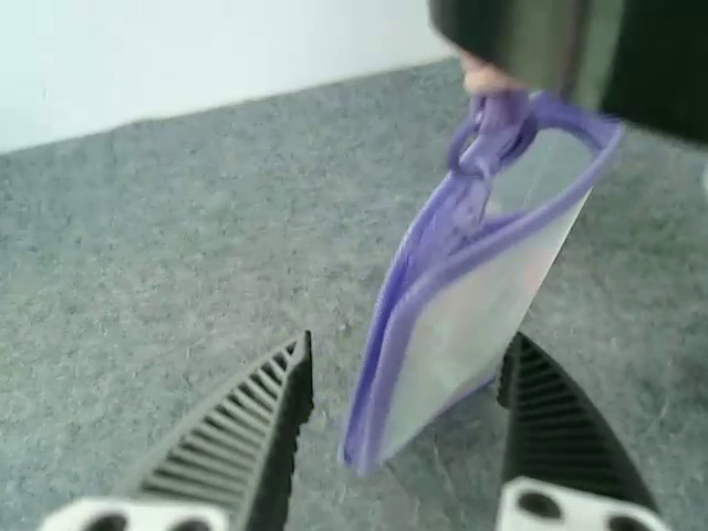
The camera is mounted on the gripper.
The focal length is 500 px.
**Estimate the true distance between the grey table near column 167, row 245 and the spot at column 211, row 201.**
5.4 cm

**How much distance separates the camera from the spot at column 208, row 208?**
43.6 cm

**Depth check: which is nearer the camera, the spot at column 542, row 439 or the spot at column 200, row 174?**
the spot at column 542, row 439

